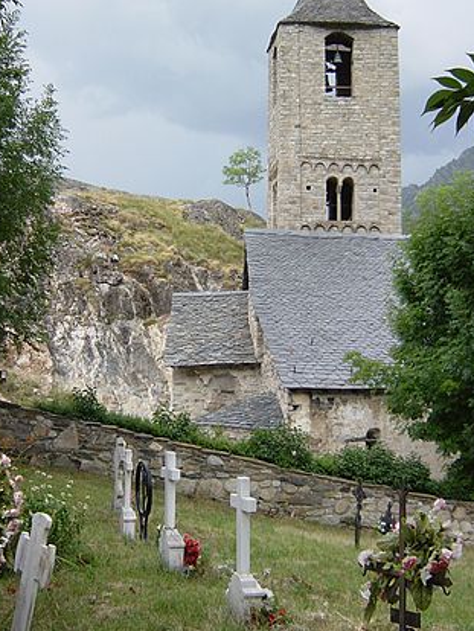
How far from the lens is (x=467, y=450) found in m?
18.1

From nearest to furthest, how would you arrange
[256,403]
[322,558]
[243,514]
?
1. [243,514]
2. [322,558]
3. [256,403]

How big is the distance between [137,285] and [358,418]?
16.3m

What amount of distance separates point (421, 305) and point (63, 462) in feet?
26.2

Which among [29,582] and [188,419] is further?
[188,419]

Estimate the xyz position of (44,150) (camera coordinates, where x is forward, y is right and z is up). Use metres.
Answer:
(18.58, -3.97, 3.42)

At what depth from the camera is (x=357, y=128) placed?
3569 cm

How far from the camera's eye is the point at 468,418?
708 inches

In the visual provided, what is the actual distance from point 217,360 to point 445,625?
17.2 meters

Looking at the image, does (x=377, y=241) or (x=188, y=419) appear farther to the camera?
(x=377, y=241)

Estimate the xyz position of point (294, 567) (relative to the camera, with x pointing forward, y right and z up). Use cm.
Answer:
(1077, 67, -294)

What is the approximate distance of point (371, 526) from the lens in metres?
17.1

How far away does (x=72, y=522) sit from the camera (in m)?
9.70

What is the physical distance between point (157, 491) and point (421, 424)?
5.47 m

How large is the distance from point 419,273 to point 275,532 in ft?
22.5

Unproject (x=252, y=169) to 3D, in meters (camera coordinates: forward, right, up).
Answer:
(68.02, 1.14, 10.92)

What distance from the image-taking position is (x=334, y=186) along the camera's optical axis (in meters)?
35.8

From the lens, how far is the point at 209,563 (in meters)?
10.1

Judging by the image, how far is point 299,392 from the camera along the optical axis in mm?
21754

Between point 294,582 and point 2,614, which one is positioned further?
point 294,582

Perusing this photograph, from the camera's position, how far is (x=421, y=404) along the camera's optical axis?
1809 cm

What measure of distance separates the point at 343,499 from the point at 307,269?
34.5ft

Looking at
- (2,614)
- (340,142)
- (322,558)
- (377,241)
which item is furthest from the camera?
(340,142)
